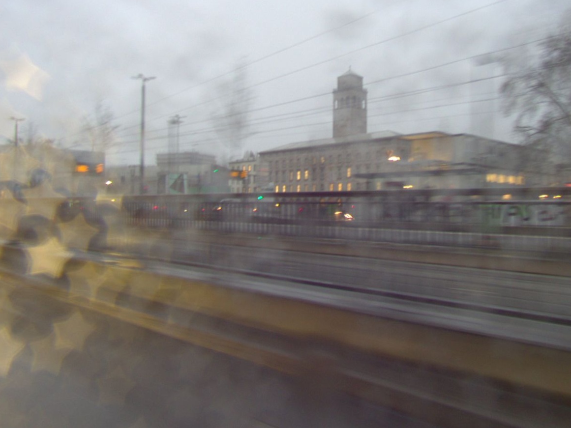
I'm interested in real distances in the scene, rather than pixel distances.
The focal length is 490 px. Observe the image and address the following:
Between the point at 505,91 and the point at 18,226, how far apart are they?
52351 millimetres

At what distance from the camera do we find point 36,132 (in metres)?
30.6

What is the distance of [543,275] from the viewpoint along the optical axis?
851 cm

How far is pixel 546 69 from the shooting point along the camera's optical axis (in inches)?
371

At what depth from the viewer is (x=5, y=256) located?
10822mm

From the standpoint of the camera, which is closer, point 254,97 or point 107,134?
point 254,97

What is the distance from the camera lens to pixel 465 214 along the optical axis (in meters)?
24.9

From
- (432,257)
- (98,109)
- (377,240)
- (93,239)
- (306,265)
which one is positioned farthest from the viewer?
(98,109)

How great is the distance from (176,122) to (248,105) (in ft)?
22.9

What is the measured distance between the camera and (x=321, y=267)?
39.6 ft

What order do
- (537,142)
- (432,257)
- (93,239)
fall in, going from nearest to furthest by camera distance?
(93,239)
(432,257)
(537,142)

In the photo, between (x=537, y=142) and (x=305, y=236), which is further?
(x=537, y=142)

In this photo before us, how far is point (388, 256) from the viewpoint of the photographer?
10.8 metres

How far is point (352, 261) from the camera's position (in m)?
11.4

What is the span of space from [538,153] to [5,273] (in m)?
52.3

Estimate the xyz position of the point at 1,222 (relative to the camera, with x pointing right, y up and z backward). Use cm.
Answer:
(-658, -18, -1152)

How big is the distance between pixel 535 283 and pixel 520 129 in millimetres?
50595

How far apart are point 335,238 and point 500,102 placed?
43159 mm

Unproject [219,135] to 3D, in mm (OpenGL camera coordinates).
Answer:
(-2243, 2617, -16759)

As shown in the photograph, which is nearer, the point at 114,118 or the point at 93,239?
the point at 93,239

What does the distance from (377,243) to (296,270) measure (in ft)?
7.45

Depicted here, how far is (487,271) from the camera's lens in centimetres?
915

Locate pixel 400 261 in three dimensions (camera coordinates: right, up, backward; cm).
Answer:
(246, -99, -1052)
